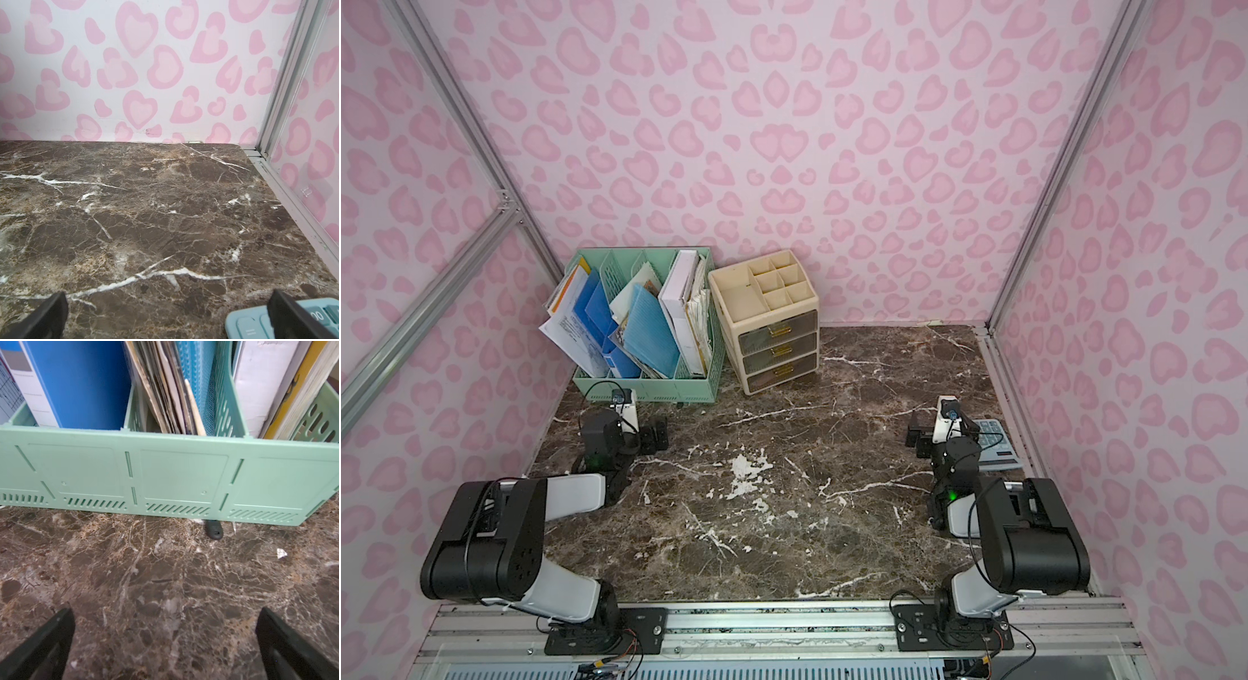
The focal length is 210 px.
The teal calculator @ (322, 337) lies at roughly 0.067 metres from the camera.
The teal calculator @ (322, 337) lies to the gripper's right.
